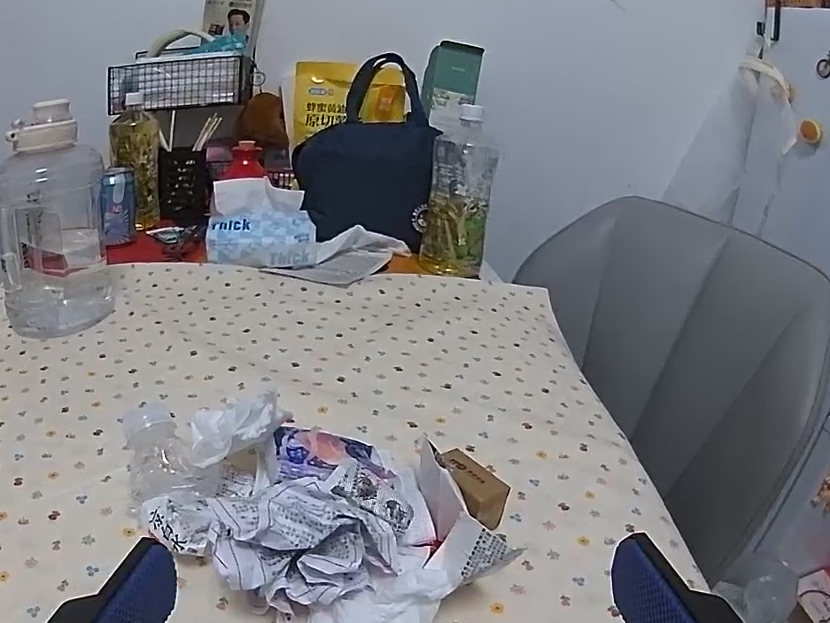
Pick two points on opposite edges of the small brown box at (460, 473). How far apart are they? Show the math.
Actual span ~ 5.3 cm
Endpoints: (437, 451), (503, 513)
Apparent span = sqrt((503 - 437)**2 + (513 - 451)**2) = 91 px
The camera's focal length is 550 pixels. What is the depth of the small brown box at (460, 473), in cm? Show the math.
Depth = focal length * actual span / apparent span = 550 * 5.3 / 91 = 32.0 cm
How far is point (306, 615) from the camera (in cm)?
24.6
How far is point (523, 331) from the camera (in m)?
0.58
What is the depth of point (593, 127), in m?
1.02
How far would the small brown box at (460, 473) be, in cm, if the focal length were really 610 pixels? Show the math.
Depth = focal length * actual span / apparent span = 610 * 5.3 / 91 = 35.5 cm
